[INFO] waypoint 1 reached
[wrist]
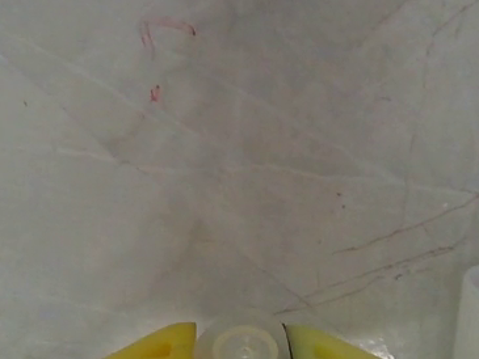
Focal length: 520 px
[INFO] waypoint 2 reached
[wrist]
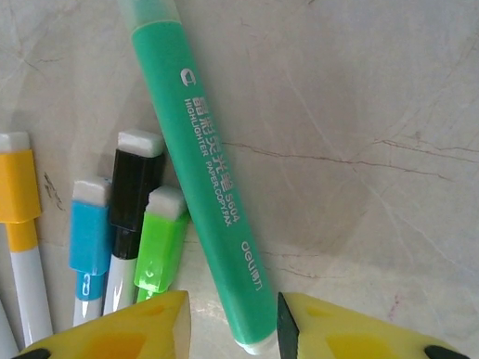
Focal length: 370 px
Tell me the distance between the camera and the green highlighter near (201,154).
The camera is 3.9 in from the green highlighter near (201,154).
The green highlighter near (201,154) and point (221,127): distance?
I get 0.6 in.
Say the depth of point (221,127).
Close to 4.3 in.
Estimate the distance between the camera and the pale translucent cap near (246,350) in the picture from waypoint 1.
I'd say 3.2 in.
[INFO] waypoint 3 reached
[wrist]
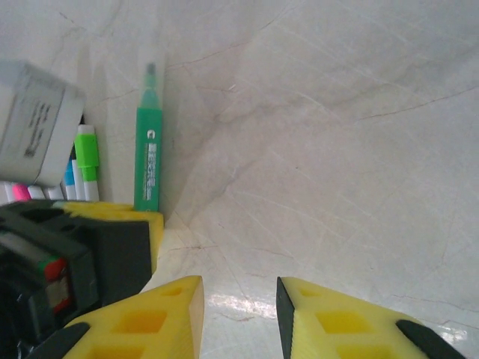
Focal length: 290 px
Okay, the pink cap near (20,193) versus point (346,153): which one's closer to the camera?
Point (346,153) is the nearer one.
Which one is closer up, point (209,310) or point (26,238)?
Should be point (26,238).
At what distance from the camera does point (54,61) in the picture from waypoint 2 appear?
It's roughly 4.6 in from the lens.
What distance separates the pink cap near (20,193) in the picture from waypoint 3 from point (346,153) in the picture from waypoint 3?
They're about 10.3 in apart.
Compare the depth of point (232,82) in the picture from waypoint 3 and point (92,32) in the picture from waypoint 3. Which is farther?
That would be point (92,32) in the picture from waypoint 3.
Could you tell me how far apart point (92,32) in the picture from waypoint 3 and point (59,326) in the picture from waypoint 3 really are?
The distance is about 7.7 in.
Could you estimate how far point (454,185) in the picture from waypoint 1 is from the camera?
Depth: 3.6 in.
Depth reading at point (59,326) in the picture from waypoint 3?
Estimated at 4.1 in.
